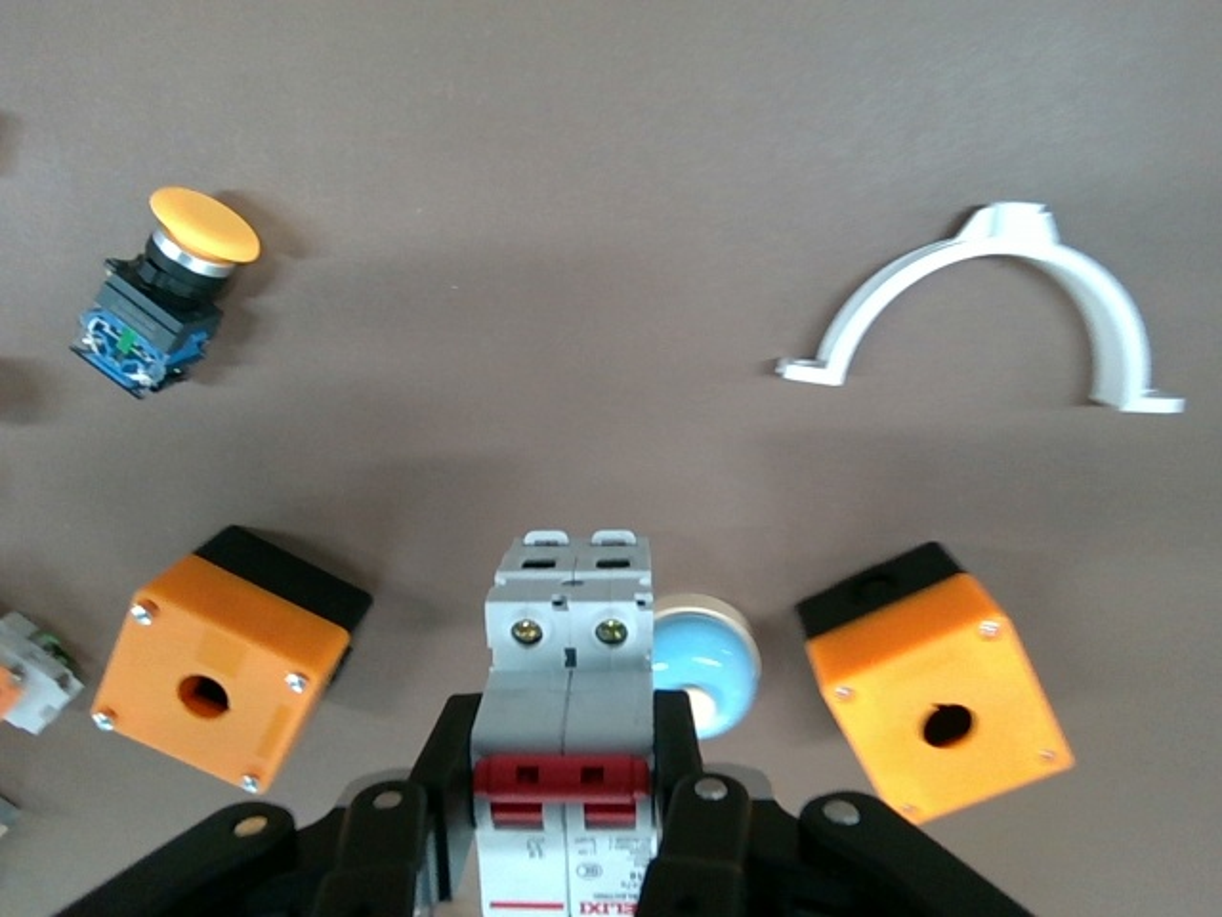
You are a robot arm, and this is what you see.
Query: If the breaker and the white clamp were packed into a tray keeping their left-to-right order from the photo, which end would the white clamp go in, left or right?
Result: right
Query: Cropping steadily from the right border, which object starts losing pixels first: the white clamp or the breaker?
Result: the white clamp
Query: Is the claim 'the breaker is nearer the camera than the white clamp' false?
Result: no
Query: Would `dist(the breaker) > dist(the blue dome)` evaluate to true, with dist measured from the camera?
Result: no
